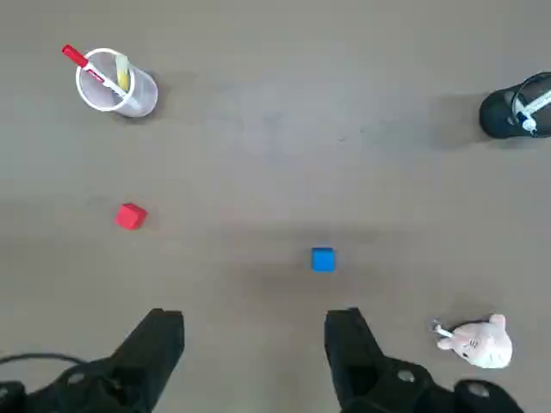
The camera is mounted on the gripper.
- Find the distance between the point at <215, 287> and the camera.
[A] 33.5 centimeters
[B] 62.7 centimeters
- B
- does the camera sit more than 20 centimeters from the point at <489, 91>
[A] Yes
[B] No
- A
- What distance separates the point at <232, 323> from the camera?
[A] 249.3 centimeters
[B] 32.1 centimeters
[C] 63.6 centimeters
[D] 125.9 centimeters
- C
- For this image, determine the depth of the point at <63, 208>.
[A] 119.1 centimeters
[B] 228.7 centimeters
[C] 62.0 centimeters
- C
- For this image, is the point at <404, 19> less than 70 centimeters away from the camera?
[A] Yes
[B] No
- A
